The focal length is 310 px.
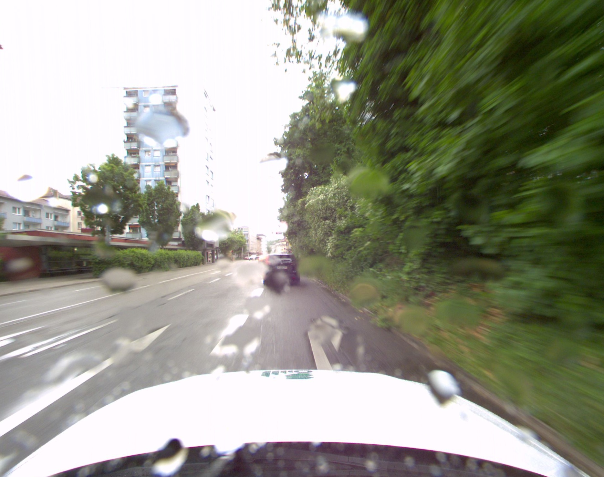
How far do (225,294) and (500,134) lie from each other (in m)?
10.1

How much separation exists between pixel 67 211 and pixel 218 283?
68.8m

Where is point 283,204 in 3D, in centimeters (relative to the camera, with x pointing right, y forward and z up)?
(-323, 5220, 554)

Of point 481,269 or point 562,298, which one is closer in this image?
point 562,298

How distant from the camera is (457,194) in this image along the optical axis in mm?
5084

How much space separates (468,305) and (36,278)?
29.0 meters

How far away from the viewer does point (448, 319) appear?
5.10m

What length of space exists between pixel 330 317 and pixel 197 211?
159ft

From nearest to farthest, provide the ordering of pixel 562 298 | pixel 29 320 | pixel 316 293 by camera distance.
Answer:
pixel 562 298 → pixel 29 320 → pixel 316 293

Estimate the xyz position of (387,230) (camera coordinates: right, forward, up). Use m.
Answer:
(1.95, 7.38, 0.17)

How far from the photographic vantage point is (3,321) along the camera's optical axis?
7.18m

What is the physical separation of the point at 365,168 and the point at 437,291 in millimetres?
3002

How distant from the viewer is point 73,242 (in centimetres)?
2370

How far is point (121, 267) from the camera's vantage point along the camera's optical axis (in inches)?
1001

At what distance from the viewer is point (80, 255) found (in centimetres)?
2722

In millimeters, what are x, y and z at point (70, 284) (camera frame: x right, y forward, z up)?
(-14267, 18333, -2782)

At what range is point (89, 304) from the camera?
958 centimetres

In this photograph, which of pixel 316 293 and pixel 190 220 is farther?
pixel 190 220

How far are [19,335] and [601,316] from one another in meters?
8.79

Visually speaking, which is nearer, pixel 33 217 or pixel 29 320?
pixel 29 320

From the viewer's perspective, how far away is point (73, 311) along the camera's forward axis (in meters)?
8.42

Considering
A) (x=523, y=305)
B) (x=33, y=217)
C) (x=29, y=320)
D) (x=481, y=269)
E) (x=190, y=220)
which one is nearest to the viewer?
(x=523, y=305)

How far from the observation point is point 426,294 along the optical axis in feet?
19.3
